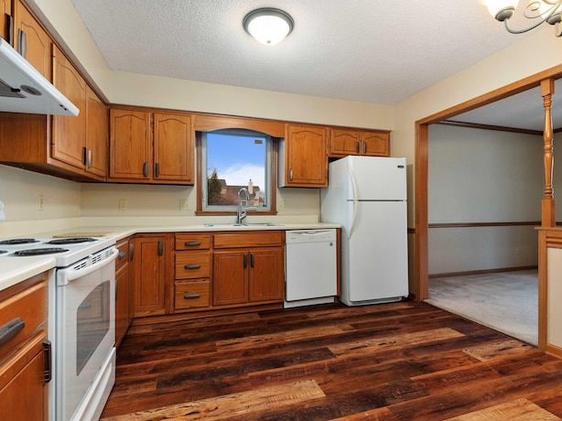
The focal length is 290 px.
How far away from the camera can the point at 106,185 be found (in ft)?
9.98

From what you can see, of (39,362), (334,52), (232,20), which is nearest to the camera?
(39,362)

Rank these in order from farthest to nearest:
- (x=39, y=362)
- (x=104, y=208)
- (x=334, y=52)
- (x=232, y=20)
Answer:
(x=104, y=208) > (x=334, y=52) > (x=232, y=20) > (x=39, y=362)

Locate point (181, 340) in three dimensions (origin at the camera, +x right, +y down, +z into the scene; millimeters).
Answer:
(-812, 1060, 2364)

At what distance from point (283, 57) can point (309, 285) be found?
228 cm

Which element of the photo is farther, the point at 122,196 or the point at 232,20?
the point at 122,196

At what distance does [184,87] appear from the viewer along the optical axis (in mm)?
3089

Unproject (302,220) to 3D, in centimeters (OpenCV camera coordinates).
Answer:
(28, 13, 374)

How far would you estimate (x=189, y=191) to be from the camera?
10.9 ft

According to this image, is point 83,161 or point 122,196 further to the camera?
point 122,196

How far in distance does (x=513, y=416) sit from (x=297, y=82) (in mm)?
3136

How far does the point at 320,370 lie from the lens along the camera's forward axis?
191cm

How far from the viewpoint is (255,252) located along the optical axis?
3002 mm

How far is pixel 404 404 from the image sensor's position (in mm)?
1581

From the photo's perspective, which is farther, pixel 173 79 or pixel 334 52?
pixel 173 79

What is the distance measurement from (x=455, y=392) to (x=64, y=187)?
332 cm

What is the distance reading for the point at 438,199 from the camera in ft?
14.5

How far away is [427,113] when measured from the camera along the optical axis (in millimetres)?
3315

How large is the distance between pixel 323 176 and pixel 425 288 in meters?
1.78

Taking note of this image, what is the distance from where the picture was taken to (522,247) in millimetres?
4997

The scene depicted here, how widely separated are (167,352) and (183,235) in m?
1.04

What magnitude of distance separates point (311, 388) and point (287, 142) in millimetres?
2522

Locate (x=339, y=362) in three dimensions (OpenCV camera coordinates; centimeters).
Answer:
(40, 105, 200)
